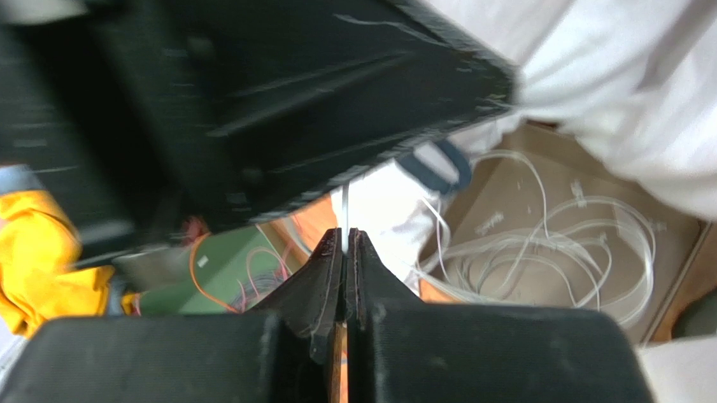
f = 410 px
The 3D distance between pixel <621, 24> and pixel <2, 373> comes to 35.6 in.
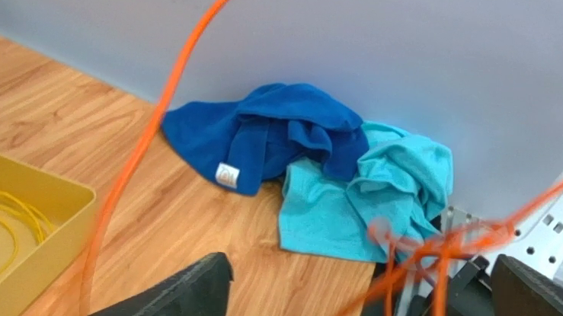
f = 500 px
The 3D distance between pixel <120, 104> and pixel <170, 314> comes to 25.1 in.
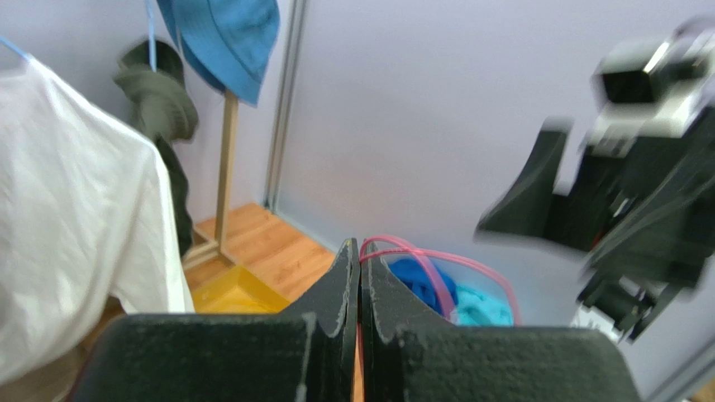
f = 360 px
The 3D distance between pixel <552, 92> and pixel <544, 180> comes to 16.8 in.
